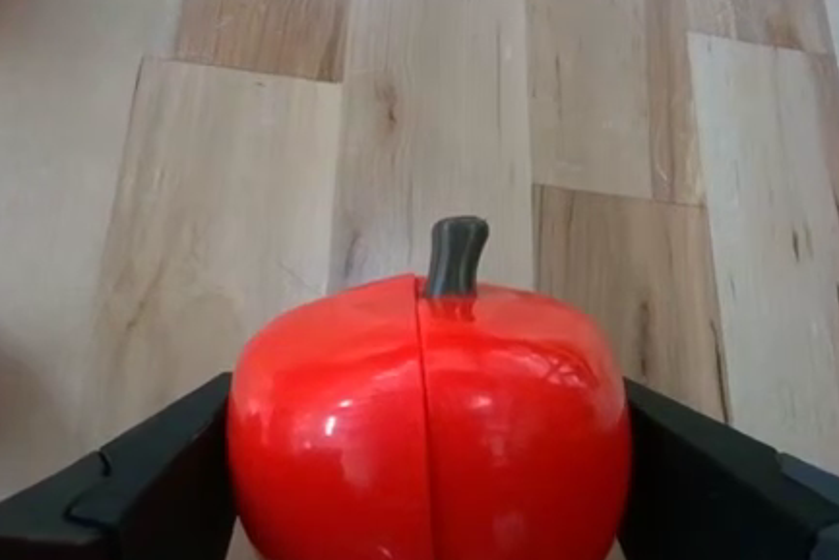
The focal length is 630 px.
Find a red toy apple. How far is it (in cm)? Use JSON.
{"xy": [431, 429], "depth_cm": 6.9}
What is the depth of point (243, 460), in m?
0.08
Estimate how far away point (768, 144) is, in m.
0.15
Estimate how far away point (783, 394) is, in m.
0.13
